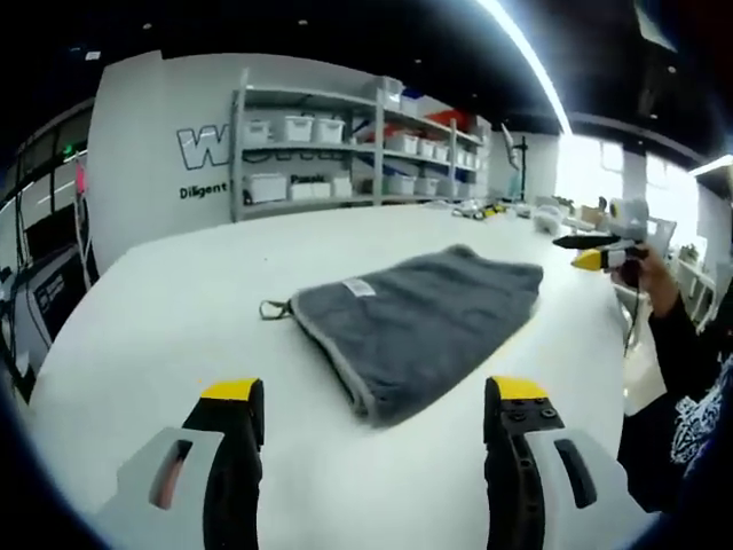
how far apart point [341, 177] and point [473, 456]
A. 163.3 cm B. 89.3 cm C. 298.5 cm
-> C
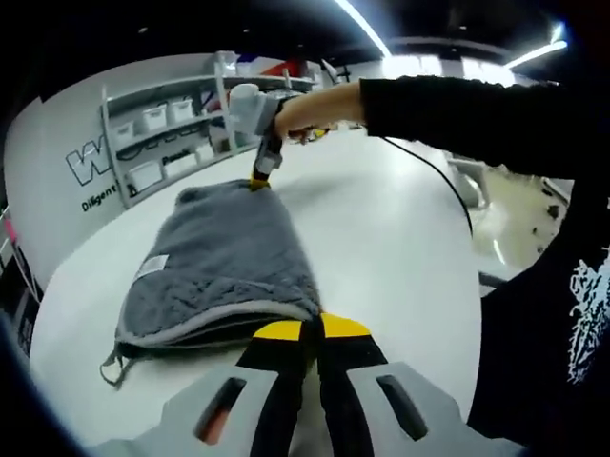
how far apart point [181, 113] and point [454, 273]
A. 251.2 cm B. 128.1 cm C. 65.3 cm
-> A
